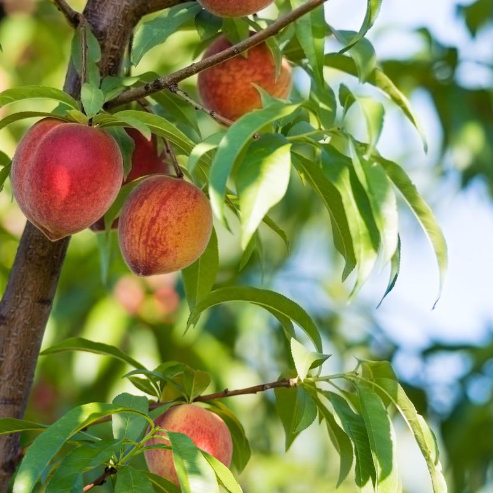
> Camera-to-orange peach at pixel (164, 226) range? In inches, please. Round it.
Somewhere near 31 inches.
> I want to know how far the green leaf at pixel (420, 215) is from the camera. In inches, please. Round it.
29 inches from the camera.
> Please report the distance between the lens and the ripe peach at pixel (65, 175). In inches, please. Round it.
Its depth is about 30 inches.
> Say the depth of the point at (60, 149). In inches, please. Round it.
Maybe 30 inches.
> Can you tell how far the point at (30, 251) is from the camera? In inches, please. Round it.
I'd say 33 inches.
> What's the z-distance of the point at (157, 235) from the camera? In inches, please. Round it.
Estimated at 31 inches.
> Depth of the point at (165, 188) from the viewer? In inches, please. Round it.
The point at (165, 188) sits about 31 inches away.
